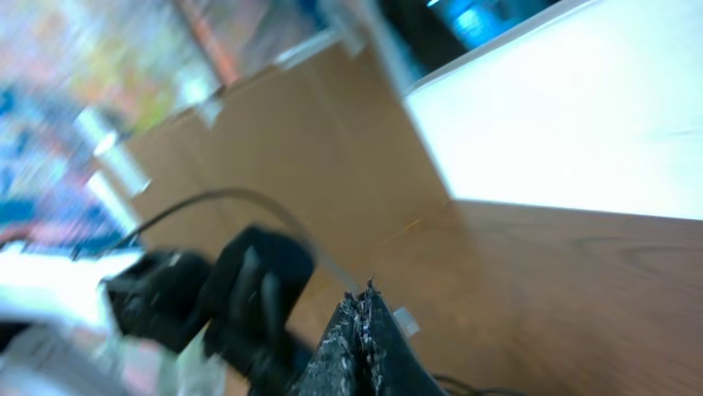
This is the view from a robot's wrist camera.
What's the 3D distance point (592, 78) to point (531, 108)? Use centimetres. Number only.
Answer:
13.7
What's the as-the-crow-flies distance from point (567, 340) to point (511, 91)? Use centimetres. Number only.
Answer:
47.5
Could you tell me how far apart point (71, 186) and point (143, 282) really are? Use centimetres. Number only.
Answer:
75.8
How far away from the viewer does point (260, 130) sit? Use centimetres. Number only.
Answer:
96.0
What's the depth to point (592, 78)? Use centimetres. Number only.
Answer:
55.5
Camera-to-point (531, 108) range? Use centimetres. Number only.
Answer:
68.8
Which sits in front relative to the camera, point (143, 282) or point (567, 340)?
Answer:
point (143, 282)
